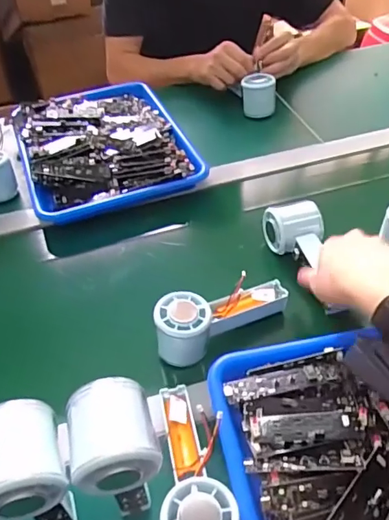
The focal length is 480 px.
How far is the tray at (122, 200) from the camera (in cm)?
77.1
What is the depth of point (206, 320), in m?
0.50
